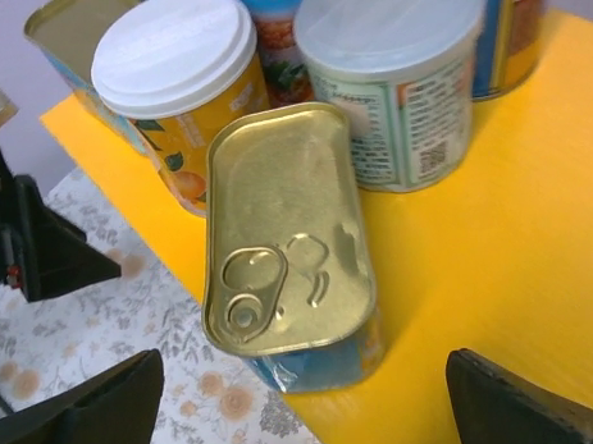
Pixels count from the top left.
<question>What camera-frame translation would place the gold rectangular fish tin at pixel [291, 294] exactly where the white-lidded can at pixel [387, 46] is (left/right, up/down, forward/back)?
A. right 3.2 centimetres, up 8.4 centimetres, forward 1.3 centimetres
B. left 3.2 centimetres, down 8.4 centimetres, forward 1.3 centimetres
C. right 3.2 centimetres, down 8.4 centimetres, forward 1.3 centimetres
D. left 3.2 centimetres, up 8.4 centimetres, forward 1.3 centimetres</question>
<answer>A. right 3.2 centimetres, up 8.4 centimetres, forward 1.3 centimetres</answer>
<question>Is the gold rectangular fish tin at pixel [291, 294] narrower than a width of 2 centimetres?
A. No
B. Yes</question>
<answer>A. No</answer>
